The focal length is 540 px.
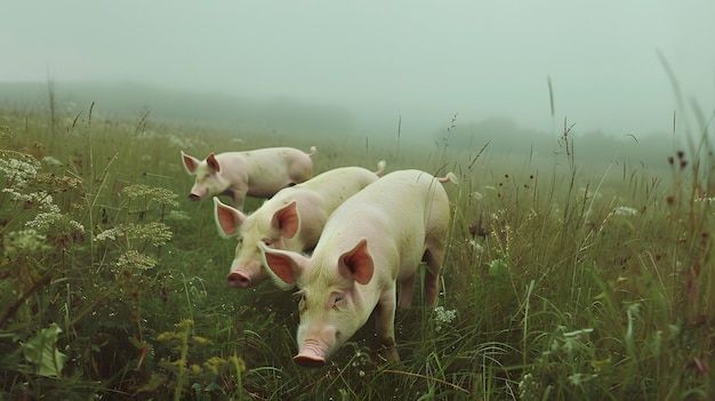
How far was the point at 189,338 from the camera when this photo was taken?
7.34 ft

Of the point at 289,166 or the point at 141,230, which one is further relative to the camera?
the point at 289,166

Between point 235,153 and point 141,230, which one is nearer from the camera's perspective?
point 141,230

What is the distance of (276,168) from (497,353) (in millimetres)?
4678

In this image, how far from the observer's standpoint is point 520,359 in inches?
101

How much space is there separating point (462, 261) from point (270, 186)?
3.62 meters

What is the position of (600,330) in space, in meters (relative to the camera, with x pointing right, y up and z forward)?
(0.99, -0.53, 2.19)

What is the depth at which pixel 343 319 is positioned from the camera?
7.95 ft

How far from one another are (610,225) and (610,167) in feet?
4.51

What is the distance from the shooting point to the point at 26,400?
1.82m

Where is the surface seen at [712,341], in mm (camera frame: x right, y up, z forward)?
(1221, -484, 1855)

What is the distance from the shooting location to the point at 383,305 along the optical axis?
283 centimetres

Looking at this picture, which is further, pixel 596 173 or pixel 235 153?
pixel 235 153

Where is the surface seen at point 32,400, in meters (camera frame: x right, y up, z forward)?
(-1.11, -0.68, 1.84)

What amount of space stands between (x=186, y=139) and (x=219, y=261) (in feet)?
19.4

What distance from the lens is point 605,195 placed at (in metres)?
9.74

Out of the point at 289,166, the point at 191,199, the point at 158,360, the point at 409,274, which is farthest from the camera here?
the point at 289,166

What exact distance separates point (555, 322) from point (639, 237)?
142 centimetres

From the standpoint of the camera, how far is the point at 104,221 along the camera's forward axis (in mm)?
3668

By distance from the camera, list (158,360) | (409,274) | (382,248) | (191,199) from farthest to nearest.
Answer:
1. (191,199)
2. (409,274)
3. (382,248)
4. (158,360)

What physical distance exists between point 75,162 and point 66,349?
3592 mm

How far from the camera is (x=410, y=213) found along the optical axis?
3.33m

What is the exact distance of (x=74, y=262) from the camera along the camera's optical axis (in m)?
2.93
